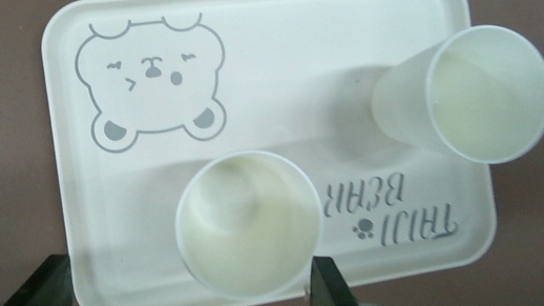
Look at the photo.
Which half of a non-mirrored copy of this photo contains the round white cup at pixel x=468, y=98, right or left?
right
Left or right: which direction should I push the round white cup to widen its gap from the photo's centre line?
right
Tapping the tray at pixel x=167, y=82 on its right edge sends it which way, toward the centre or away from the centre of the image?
away from the centre
